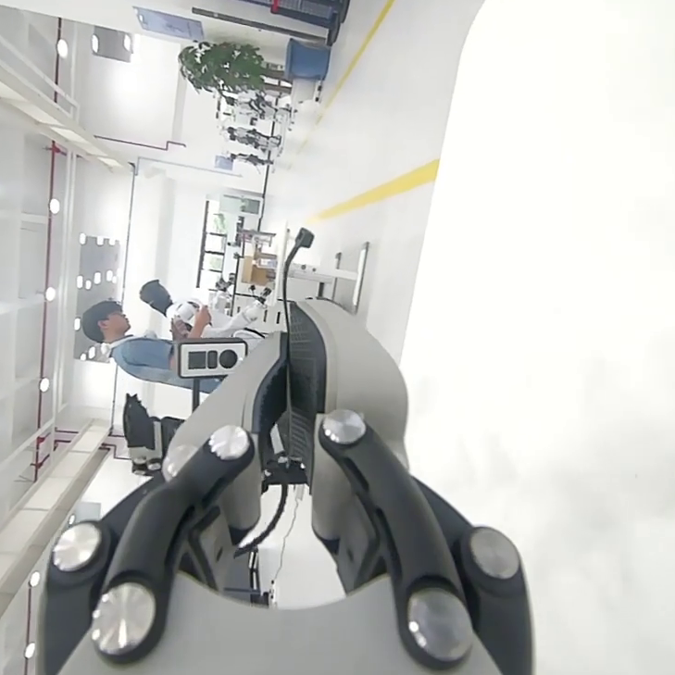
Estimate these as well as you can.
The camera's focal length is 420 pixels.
To set a sponge in the same half of the image as the green plant, should the robot put it in the right or left half?

Left

If someone blew on the green plant from the side facing the middle of the photo, which way would it drift in the image, left or right?

Left

